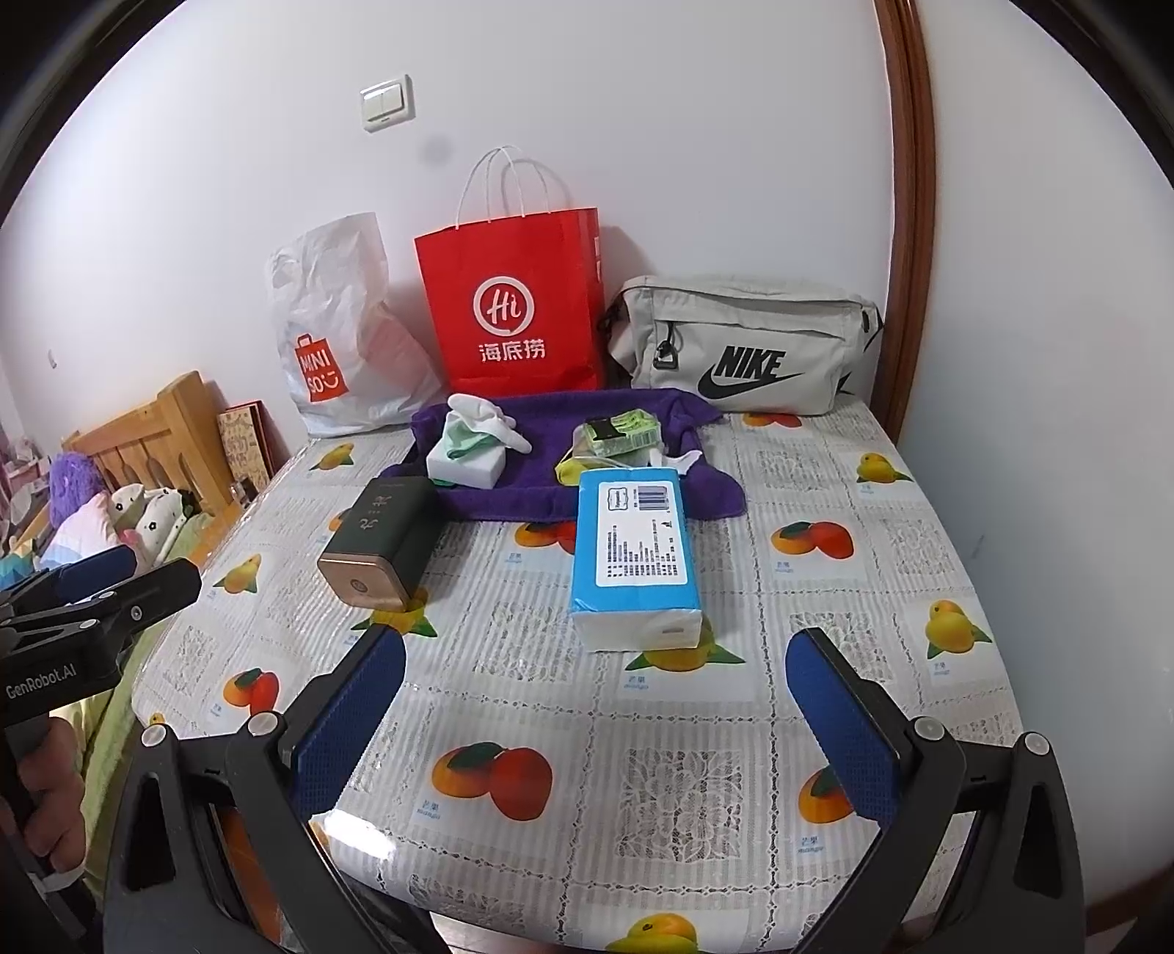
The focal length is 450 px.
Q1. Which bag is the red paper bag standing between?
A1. It stands between the white MINISO plastic bag and the pale Nike bag.

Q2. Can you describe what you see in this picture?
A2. A table with a fruit-patterned cover stands against a white wall, holding several bags, a purple towel with small items on it, a dark box and a blue and white pack, with open gripper jaws in front.

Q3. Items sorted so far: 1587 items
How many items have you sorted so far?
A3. 1587 items

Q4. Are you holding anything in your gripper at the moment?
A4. No, the gripper's jaws are open and empty.

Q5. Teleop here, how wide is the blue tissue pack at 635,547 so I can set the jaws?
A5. 8.7cm

